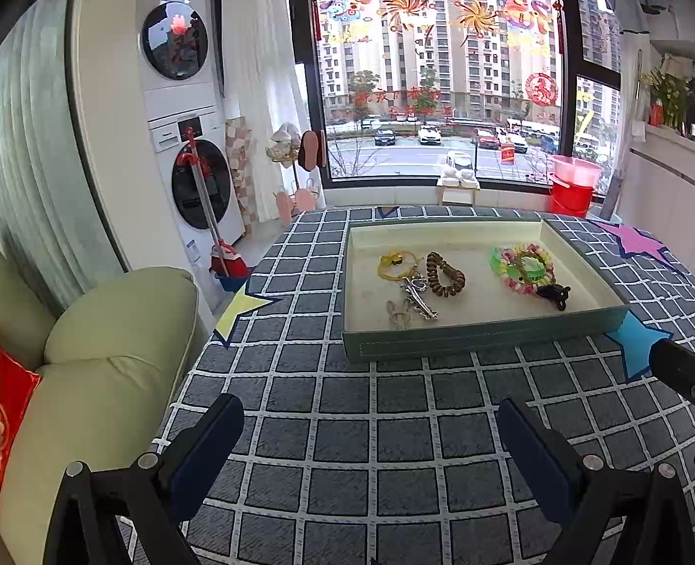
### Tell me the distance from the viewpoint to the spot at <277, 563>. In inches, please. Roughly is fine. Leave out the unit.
5

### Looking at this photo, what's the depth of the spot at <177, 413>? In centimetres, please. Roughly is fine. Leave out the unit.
22

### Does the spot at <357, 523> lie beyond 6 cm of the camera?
yes

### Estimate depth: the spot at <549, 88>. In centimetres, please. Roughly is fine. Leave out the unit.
141

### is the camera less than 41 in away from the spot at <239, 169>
no

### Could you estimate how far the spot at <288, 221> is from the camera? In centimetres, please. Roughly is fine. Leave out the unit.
191

